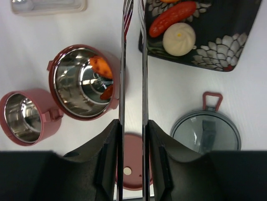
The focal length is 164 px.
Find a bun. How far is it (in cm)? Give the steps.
Position in the image: (178, 39)
Opposite edges: (168, 28), (190, 51)
Span in pixels = √((190 − 168)² + (51 − 28)²) = 32 px
Physical span ≈ 5.8 cm
Distance from the camera = focal length × physical span ÷ span in pixels = 164 × 5.8 ÷ 32 = 29.7 cm
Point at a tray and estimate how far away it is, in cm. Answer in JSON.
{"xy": [217, 46], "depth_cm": 30.6}
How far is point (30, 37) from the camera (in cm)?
42.7
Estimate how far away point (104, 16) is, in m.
0.364
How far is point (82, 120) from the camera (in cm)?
32.0
